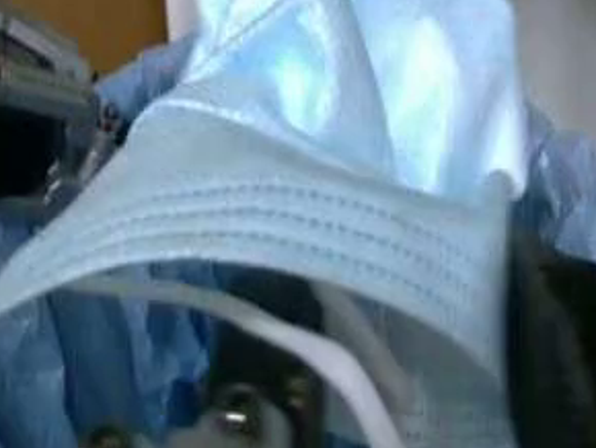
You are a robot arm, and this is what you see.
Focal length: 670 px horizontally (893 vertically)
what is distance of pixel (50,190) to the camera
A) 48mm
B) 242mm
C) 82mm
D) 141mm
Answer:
B
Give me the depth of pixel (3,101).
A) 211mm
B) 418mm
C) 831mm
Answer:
A
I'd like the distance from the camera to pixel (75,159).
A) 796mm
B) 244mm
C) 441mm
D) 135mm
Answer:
B
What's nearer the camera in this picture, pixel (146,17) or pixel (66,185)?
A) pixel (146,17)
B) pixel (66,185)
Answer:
B
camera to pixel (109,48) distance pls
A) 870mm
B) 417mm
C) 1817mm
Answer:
A
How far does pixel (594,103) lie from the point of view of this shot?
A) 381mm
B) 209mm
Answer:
A
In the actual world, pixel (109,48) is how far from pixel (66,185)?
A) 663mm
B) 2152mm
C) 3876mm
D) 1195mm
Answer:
A
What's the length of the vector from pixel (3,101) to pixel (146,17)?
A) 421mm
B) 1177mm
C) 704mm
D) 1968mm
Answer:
C
